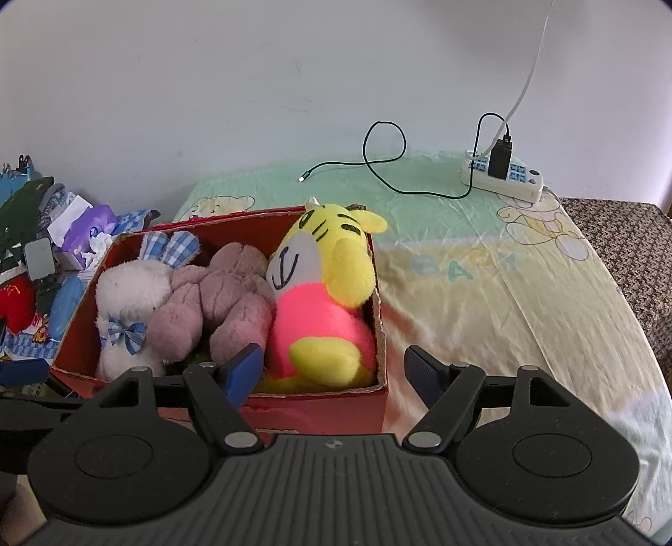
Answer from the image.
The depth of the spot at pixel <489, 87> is 521 millimetres.
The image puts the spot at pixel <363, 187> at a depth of 561 millimetres.
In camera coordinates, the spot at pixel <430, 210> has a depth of 496 millimetres.
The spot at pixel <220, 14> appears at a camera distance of 406 millimetres.
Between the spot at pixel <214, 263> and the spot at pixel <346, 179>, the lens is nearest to the spot at pixel <214, 263>.
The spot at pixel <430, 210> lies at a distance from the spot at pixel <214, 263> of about 360 millimetres.
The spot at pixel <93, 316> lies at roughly 249 millimetres from the camera.
